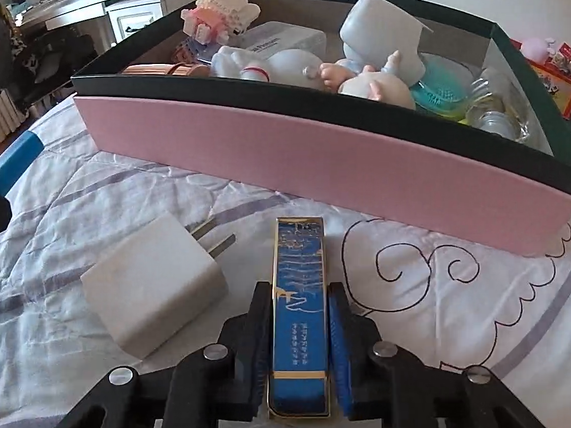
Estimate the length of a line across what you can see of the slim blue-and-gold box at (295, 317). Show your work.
Actual size ≈ 1.8 cm
Edges: (273, 317), (327, 317)
Size in the image = 327 − 273 = 54 px
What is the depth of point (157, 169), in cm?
16.7
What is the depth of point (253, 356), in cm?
7.8
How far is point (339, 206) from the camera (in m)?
0.148
